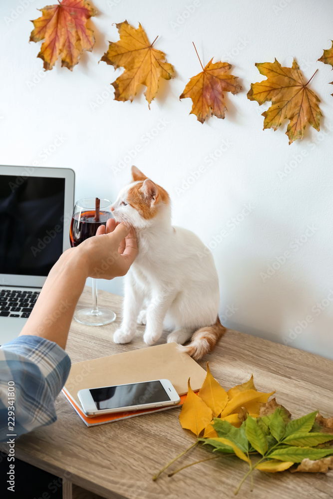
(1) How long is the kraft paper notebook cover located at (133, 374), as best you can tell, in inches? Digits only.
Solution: 7.7
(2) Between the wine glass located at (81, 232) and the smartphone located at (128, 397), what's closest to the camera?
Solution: smartphone
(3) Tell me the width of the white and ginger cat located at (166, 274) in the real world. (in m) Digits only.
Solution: 0.149
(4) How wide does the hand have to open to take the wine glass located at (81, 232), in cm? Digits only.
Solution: 6.5
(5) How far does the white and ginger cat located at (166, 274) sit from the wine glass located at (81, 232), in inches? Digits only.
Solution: 6.0
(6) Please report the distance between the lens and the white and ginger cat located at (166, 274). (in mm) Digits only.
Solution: 916
